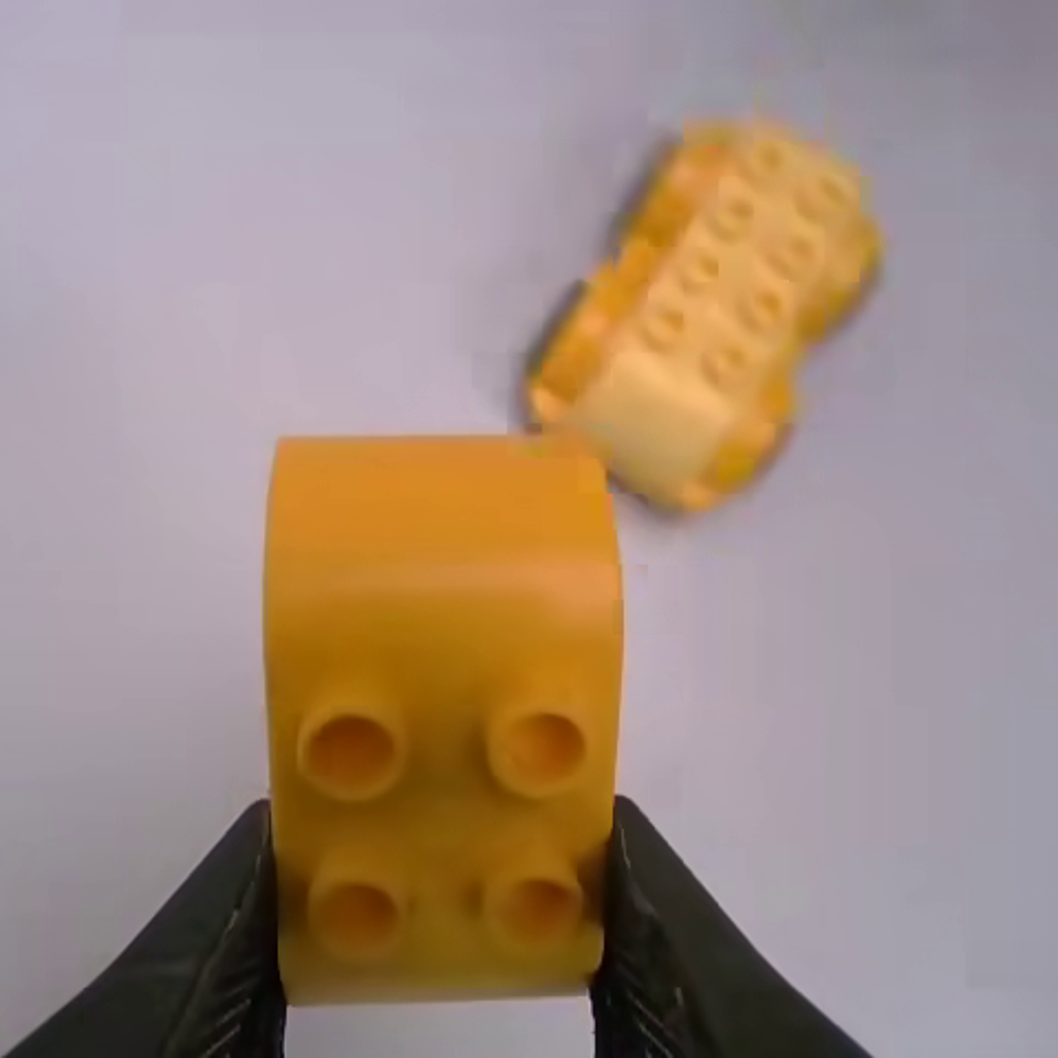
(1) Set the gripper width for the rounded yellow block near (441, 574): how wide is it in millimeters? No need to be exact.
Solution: 31 millimeters.
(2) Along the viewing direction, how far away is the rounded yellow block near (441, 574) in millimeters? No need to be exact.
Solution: 75 millimeters.
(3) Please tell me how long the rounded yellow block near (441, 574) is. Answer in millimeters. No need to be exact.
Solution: 54 millimeters.
